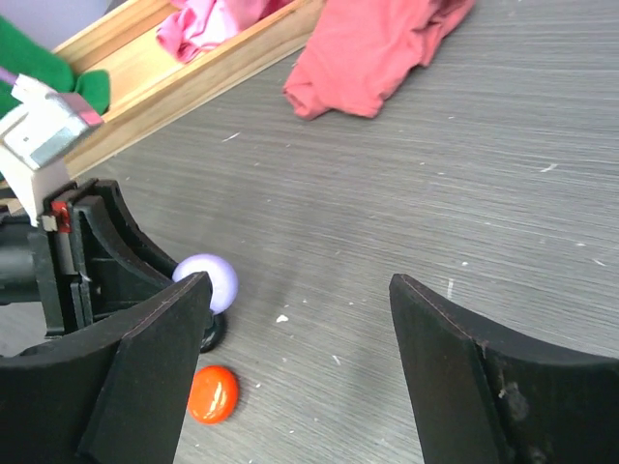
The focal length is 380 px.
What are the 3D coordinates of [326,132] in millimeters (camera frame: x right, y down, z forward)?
(25, -115, 423)

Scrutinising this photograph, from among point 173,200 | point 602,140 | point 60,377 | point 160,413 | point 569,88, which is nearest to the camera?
point 60,377

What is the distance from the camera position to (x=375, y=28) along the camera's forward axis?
1.314 ft

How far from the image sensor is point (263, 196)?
1.376 ft

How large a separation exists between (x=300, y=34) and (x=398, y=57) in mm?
143

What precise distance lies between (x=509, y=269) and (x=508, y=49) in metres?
0.23

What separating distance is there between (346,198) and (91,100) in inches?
18.12

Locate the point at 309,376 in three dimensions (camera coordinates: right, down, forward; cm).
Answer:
(0.4, 12.2, 33.0)

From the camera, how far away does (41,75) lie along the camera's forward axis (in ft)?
1.91

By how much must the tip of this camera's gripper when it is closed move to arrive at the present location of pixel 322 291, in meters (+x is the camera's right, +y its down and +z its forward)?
(0.019, 0.034, 0.206)

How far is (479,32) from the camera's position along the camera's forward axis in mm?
402

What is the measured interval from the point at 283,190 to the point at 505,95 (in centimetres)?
23.9

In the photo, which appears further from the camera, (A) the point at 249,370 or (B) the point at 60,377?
(A) the point at 249,370

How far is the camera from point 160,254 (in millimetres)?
286

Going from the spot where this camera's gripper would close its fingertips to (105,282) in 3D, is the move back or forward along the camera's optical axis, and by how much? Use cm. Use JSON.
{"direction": "forward", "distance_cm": 9.9}

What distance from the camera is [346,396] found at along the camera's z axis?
0.31m

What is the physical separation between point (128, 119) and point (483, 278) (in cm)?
46.2

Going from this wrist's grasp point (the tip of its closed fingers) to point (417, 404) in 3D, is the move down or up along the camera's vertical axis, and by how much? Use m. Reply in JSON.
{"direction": "down", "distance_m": 0.034}

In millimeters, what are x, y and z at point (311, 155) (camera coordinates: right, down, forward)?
(8, -89, 418)

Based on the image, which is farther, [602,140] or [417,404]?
[602,140]

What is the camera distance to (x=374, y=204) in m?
0.37

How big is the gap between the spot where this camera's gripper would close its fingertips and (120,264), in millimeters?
145

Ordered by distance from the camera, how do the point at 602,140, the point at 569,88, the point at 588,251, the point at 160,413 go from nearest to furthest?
the point at 160,413 → the point at 588,251 → the point at 602,140 → the point at 569,88

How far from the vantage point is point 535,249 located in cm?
30.6

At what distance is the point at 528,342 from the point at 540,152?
31.6cm

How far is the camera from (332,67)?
1.320ft

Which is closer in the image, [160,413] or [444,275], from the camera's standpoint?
[160,413]
